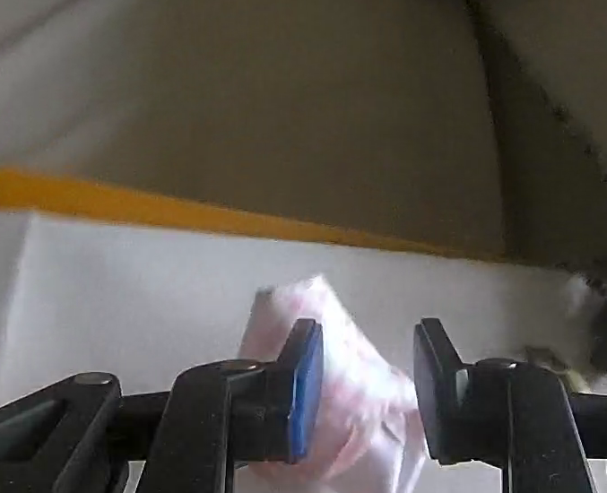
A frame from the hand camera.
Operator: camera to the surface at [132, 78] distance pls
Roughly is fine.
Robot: 34 centimetres
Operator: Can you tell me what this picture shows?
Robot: A black two-fingered gripper is positioned over a crumpled, pale cloth-like item on a white surface, with an orange-yellow strip along the far edge.
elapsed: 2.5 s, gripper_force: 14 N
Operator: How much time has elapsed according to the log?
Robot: 2.5 seconds
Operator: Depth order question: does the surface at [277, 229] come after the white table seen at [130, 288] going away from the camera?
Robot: Yes
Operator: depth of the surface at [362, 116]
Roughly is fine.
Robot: 39 centimetres
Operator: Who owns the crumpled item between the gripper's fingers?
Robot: I can't tell from the photo who owns it.
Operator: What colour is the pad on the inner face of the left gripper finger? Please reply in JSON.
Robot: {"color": "blue"}
